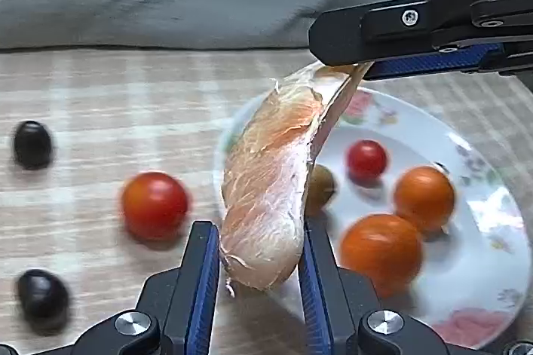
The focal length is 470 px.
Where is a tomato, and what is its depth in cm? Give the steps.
Location: (152, 197)
Edges: (154, 171), (154, 240)
Span in pixels = 240 - 171 = 69 px
True span ~ 3.1 cm
Depth = focal length * true span / span in pixels = 470 * 3.1 / 69 = 21.1 cm
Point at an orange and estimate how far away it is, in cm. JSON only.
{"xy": [382, 248], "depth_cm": 19.1}
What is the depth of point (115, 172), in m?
0.231
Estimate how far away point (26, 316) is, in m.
0.150
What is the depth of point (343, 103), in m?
0.154
